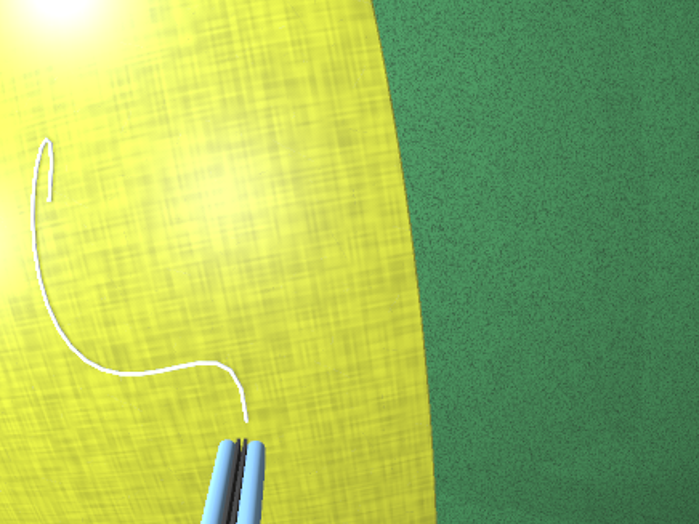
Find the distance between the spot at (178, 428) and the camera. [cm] 41.9 cm
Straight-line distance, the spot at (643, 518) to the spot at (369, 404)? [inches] 63.3 in
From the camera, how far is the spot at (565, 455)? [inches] 52.0 in
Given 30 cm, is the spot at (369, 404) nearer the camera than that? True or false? false
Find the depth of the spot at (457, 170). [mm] 1089 mm
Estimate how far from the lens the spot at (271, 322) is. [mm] 410 mm
